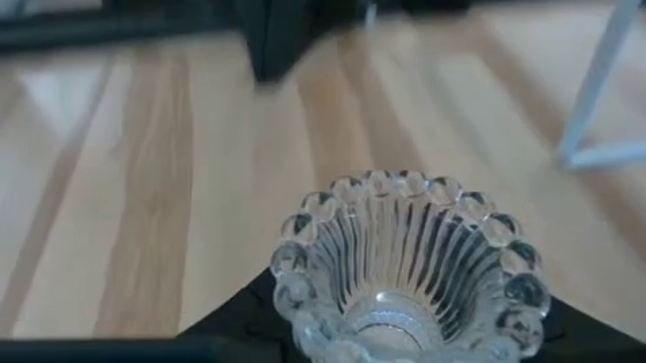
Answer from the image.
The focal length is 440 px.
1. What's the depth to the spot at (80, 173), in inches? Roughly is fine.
The camera is 13 inches from the spot at (80, 173).
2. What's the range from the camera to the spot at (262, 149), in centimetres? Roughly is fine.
Maybe 34 centimetres.
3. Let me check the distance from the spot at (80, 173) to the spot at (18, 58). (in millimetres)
231 millimetres or so.
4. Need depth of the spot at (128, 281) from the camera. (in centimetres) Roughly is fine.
Depth: 26 centimetres.
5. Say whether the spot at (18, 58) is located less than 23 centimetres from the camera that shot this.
no
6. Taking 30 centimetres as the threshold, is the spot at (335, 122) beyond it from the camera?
yes
